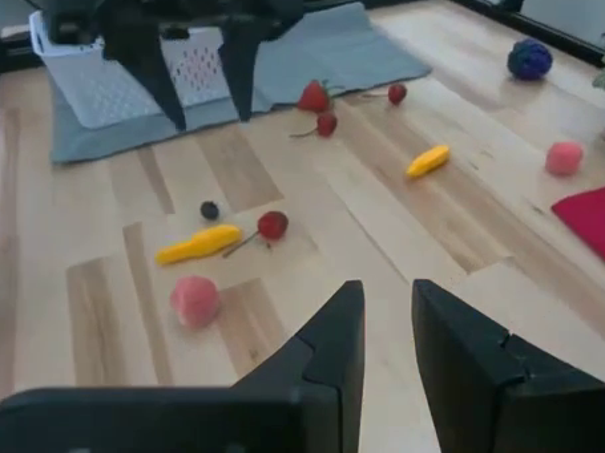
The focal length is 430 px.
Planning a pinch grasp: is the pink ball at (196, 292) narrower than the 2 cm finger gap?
No.
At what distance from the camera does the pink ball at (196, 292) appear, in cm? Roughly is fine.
I'd estimate 27 cm.
